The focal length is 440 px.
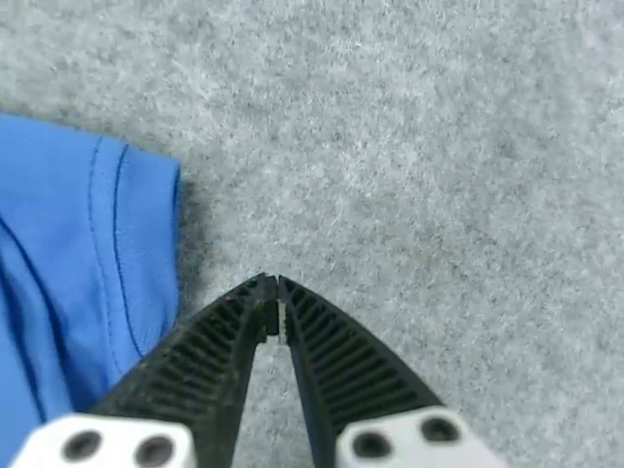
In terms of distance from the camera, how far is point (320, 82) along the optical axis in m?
0.166

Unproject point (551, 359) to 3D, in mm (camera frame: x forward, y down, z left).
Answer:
(205, 61, -113)

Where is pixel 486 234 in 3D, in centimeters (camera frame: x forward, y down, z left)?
(18.9, 0.3, -7.6)

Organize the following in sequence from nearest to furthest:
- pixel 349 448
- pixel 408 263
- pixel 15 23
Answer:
pixel 349 448, pixel 15 23, pixel 408 263

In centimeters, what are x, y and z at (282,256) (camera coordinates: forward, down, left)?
(16.8, 1.1, 0.9)

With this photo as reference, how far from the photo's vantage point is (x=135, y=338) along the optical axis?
0.149 m

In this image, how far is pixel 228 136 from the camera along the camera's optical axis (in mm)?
159

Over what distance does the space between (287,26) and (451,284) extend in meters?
0.121

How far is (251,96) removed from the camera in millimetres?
160

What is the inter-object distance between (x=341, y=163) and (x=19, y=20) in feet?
0.384

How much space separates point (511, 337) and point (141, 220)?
16.2 centimetres

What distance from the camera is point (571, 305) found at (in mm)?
205

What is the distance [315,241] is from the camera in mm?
170

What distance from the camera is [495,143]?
18.6 centimetres

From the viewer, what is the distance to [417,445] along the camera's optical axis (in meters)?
0.074

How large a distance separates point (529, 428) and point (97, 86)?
22.9cm

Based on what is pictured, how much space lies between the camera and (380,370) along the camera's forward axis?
94 millimetres

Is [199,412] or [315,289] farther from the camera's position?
[315,289]

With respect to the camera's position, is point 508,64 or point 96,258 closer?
point 96,258

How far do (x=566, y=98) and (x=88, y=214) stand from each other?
196mm

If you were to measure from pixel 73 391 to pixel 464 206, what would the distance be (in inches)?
6.39

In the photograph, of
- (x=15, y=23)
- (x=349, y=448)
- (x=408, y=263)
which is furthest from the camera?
(x=408, y=263)

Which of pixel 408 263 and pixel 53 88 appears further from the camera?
pixel 408 263
